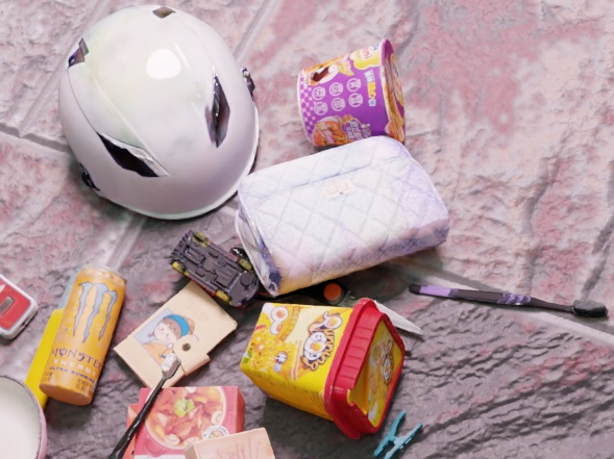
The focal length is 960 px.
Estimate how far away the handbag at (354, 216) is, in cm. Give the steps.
Edge pixels: (241, 243), (434, 183)
Actual size ≈ 20.5 cm
Apparent size = √((434 − 241)² + (243 − 183)²) = 202 px
Depth = focal length × actual size ÷ apparent size = 960 × 20.5 ÷ 202 = 97.4 cm
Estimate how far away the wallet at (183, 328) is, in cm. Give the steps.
Edge pixels: (137, 377), (219, 305)
Actual size ≈ 11.6 cm
Apparent size = √((219 − 137)² + (377 − 305)²) = 109 px
Depth = focal length × actual size ÷ apparent size = 960 × 11.6 ÷ 109 = 102.2 cm
